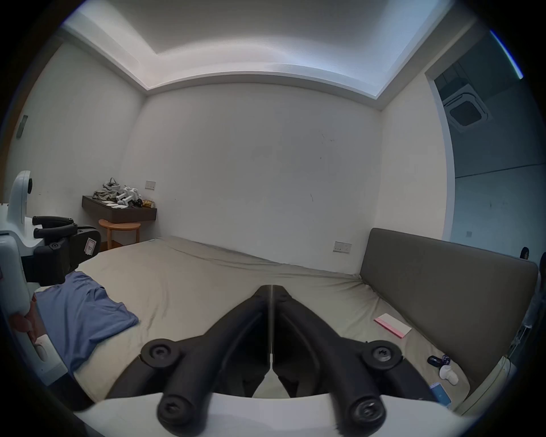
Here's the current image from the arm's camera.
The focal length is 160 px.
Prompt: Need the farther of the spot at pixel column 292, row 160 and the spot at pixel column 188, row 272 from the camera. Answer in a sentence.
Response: The spot at pixel column 292, row 160 is further away.

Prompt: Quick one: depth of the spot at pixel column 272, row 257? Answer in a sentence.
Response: Its depth is about 4.8 feet.

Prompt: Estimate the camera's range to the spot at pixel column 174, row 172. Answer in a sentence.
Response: The camera is 4.9 feet from the spot at pixel column 174, row 172.

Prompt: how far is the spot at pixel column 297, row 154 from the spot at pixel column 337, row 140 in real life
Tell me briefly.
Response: About 1.4 feet.

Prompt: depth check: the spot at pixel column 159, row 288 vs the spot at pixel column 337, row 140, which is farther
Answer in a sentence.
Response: The spot at pixel column 337, row 140 is farther.

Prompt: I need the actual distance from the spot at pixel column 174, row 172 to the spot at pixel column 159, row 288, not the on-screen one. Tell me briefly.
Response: 4.3 feet

